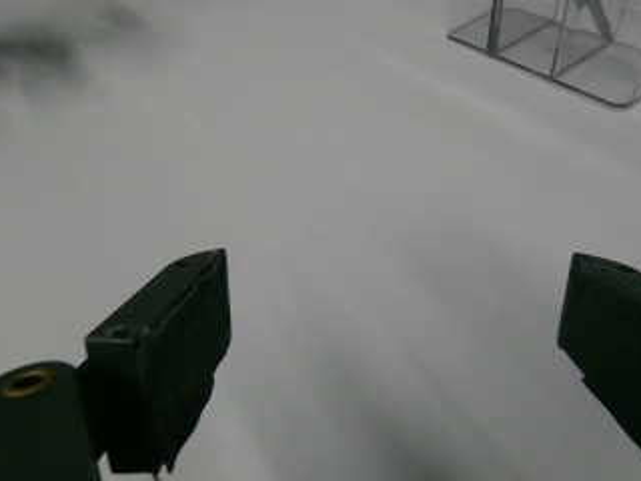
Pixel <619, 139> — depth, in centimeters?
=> 19.1 centimeters.
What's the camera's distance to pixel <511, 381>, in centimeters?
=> 13.4 centimeters.
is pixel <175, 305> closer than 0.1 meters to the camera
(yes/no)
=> Yes.
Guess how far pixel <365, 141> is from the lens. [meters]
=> 0.229 meters.
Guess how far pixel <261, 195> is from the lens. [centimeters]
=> 21.7 centimeters.
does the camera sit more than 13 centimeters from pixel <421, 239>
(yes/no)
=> Yes.
